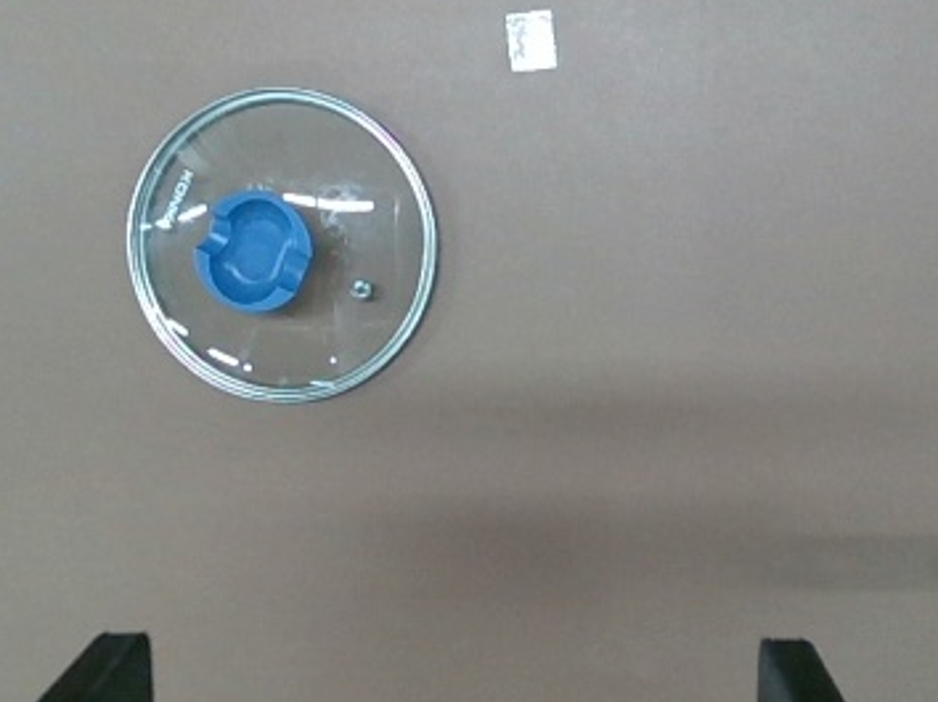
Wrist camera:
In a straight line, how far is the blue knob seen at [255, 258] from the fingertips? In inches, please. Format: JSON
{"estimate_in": 15.2}

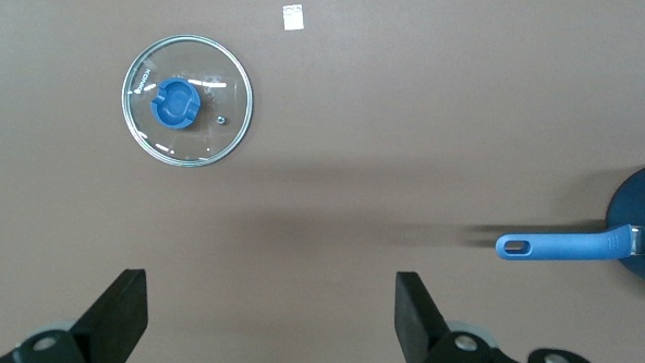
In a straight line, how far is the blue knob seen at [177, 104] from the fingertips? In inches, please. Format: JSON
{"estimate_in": 15.0}

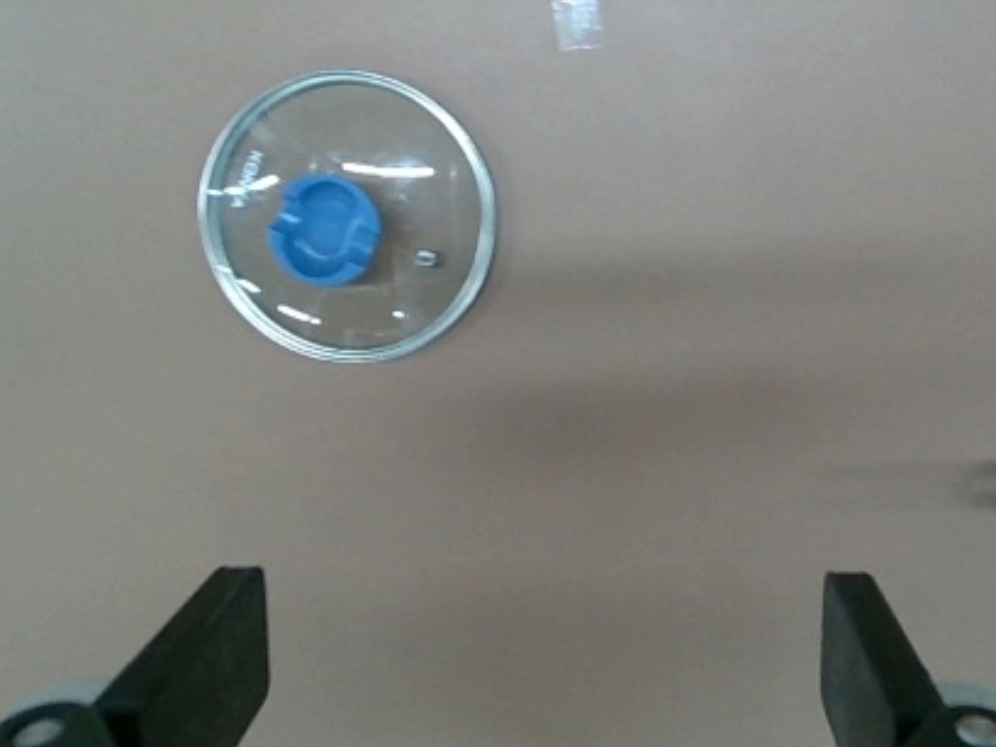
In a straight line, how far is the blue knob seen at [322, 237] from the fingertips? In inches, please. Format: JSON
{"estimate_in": 15.0}

